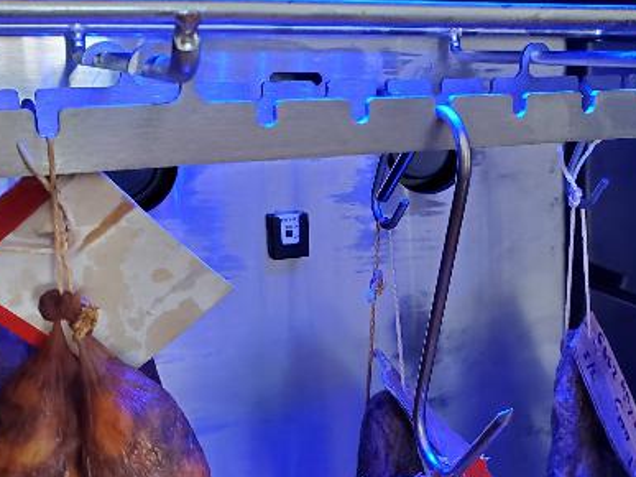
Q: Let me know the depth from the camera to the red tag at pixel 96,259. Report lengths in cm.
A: 54.8 centimetres
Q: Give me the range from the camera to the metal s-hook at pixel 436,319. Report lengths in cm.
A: 57.5 centimetres
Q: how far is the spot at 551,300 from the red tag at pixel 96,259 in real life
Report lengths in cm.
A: 43.0 centimetres
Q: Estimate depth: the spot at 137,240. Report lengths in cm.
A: 55.2 centimetres
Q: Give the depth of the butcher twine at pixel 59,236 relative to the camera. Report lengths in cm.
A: 52.8 centimetres
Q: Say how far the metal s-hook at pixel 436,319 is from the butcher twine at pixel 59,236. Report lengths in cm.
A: 14.8 centimetres
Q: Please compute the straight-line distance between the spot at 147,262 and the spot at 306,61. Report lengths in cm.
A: 26.9 centimetres
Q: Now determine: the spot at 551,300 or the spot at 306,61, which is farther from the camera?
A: the spot at 551,300
